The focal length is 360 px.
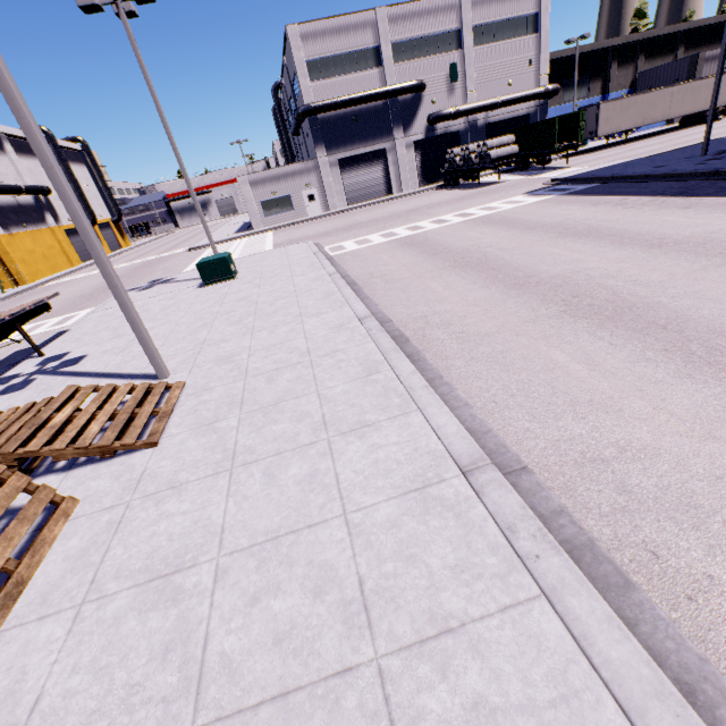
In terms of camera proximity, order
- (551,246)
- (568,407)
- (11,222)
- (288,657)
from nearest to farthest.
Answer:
(288,657), (568,407), (551,246), (11,222)

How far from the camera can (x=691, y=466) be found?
11.5ft

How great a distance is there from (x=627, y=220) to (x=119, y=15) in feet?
61.1

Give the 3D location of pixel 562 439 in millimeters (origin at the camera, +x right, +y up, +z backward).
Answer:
(2282, -878, -4160)

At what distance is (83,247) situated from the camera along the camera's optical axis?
51281 mm

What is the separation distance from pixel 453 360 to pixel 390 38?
39748 mm

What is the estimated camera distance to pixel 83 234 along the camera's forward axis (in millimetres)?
6207

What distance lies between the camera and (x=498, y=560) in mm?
2855

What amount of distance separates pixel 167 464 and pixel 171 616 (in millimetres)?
2283

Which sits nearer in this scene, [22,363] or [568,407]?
[568,407]

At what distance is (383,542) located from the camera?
320cm

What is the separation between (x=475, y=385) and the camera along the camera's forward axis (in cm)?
546

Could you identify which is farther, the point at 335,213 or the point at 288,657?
the point at 335,213

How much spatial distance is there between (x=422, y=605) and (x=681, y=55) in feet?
248

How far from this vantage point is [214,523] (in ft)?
12.5

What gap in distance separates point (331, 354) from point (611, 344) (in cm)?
463

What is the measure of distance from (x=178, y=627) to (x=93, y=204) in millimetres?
73089

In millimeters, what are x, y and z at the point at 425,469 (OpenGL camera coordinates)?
(668, -1126, -3854)

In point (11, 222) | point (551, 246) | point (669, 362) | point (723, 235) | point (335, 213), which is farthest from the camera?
point (11, 222)

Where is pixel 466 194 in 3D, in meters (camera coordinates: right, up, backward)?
(7.73, 12.55, -27.05)

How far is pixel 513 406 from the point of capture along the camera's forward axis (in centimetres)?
485

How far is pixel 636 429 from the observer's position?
4059 mm

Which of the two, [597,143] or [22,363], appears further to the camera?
[597,143]
